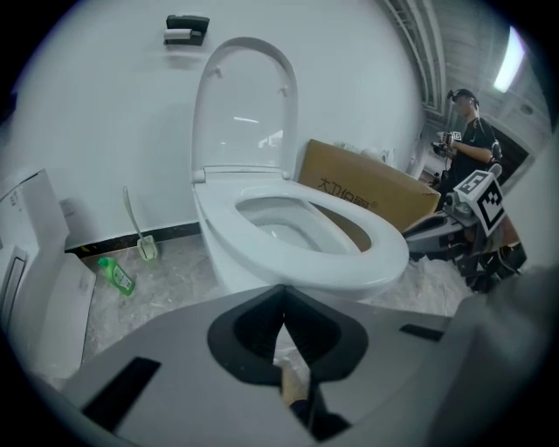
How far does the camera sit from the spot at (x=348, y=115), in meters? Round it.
0.82 m, roughly.
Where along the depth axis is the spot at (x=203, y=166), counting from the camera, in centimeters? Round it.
I'd estimate 37 cm.
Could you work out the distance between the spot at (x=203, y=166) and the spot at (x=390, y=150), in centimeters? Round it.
Around 237 cm.
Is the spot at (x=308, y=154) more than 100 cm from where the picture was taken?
No
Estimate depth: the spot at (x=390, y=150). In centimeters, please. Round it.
Close to 148 cm.
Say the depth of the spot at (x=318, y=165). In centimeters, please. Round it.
About 78 cm from the camera.
